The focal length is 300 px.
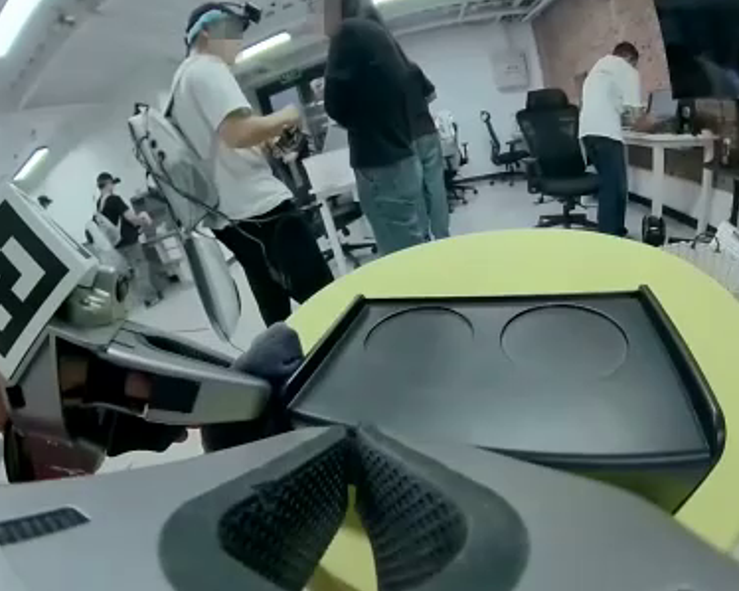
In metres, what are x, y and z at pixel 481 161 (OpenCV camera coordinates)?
(1.910, -2.264, 4.689)

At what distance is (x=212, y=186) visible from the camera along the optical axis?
2.948 ft

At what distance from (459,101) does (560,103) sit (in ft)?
9.075

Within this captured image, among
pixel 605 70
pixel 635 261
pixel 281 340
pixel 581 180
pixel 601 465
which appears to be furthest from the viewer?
pixel 581 180

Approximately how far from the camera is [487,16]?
11.459 ft

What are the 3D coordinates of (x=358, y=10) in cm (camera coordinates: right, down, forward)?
(-2.7, -96.7, 78.7)

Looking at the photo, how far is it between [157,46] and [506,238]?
452.9 cm

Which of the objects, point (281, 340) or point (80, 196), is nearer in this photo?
point (281, 340)

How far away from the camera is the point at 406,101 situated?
3.039 ft

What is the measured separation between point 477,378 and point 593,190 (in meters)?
2.391

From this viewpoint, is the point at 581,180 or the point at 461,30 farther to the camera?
the point at 461,30

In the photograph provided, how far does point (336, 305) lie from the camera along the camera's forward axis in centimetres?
49.9

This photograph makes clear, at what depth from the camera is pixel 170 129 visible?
783 mm

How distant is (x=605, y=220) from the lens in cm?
168.5

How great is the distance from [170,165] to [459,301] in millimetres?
990

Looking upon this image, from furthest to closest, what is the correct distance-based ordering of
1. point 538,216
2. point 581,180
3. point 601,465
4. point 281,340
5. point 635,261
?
point 538,216 → point 581,180 → point 635,261 → point 281,340 → point 601,465

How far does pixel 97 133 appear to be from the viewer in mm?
3088

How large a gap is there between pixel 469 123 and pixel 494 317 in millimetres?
5305

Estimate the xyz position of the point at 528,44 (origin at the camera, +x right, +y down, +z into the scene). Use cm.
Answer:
(268.6, -411.8, 377.5)

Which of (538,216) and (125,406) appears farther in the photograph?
(538,216)

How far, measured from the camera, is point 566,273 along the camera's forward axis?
0.395 m

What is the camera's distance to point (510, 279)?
0.429 metres

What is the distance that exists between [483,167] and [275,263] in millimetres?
4794
